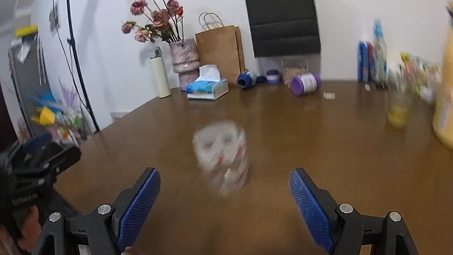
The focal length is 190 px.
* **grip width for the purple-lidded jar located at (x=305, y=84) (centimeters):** 6.8
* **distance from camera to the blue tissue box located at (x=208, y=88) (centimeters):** 69.3
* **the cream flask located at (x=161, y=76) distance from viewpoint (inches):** 33.1
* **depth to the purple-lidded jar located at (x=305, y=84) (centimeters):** 57.8
